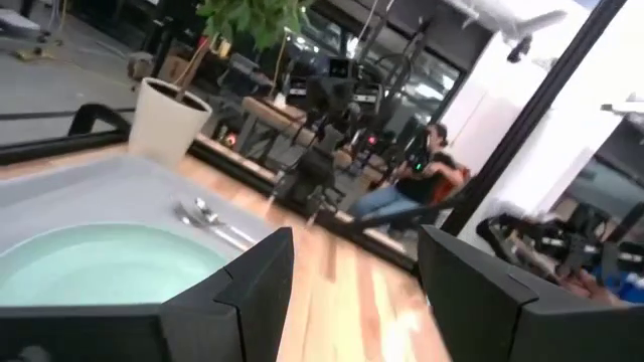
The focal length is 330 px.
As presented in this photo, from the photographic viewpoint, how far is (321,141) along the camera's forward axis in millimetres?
752

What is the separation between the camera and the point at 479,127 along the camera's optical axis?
4.568 metres

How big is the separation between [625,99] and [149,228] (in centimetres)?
446.7

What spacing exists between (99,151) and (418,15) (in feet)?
15.954

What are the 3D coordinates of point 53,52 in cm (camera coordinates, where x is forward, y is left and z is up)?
(376.9, 317.0, 154.4)

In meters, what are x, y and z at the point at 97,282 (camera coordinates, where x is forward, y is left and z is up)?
(0.338, 0.239, -0.102)

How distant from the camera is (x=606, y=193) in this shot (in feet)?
14.199

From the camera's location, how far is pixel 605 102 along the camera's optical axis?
3.434 metres

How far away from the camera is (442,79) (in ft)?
15.088

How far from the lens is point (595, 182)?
432.1 centimetres

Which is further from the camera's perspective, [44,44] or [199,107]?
[44,44]

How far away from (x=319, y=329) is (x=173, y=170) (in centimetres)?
43.4

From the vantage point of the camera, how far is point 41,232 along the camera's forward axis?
35.7 centimetres

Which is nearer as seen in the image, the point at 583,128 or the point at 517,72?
the point at 583,128

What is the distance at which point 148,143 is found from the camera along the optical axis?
0.610 metres

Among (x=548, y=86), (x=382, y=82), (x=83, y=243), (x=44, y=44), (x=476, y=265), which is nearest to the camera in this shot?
(x=476, y=265)

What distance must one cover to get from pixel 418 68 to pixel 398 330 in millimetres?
4650

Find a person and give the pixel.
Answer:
[418,181]
